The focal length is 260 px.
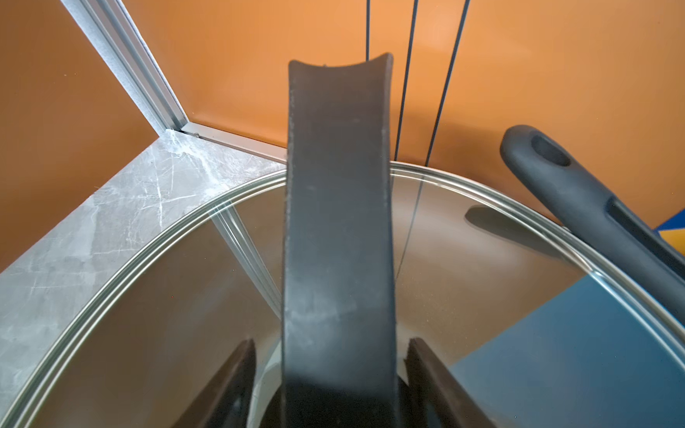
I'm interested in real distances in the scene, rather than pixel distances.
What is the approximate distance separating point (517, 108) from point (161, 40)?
417mm

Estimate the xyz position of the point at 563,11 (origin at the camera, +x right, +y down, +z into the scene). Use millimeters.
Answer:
(140, -121, 167)

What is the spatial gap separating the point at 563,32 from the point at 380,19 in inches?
4.97

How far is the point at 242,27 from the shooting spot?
264 mm

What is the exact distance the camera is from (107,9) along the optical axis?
11.85 inches

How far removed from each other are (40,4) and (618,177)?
60.0 centimetres

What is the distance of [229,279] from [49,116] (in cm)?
33.3

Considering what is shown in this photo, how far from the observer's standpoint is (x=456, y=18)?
19.0cm

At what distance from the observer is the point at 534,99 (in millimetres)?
209

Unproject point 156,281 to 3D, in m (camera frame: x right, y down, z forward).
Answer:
(-0.119, 0.040, 0.162)

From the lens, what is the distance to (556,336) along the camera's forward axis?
0.148m

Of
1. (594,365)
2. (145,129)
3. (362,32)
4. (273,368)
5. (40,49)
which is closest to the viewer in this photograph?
(594,365)

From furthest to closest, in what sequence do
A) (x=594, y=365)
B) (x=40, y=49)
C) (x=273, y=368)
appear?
(x=40, y=49)
(x=273, y=368)
(x=594, y=365)

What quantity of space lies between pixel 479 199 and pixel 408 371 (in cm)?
11.6

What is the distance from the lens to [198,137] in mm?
404

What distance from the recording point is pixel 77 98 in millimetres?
318

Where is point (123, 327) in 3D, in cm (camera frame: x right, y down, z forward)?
(-13.0, 6.3, 15.1)

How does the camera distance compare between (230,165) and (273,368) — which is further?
(230,165)

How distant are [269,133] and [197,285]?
24.7 centimetres

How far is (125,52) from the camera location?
335 millimetres

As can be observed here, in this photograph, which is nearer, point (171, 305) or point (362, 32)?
point (171, 305)

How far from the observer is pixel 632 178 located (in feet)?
0.733

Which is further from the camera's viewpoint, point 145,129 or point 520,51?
point 145,129
